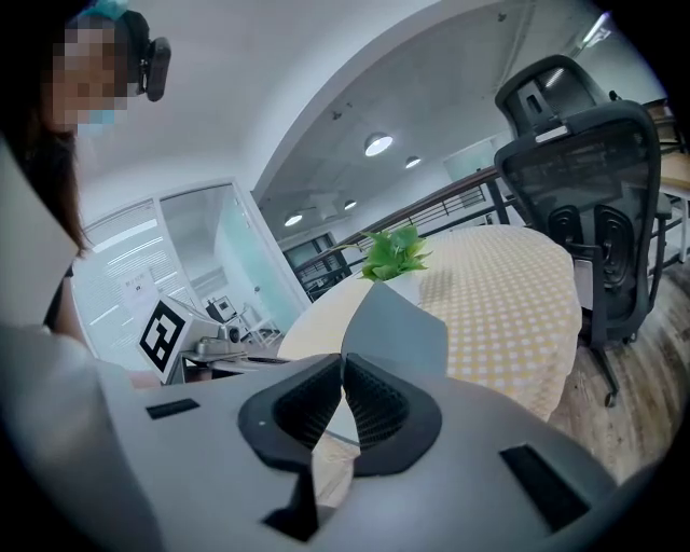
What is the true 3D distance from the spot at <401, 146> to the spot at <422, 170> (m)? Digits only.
1.08
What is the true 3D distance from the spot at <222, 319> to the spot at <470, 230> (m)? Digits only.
3.68
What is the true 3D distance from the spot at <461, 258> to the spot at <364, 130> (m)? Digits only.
3.95
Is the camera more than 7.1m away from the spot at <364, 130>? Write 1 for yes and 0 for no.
0
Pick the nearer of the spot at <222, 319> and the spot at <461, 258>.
spot at <461, 258>
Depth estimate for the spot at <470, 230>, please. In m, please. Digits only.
0.62
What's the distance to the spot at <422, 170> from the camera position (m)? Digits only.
4.30
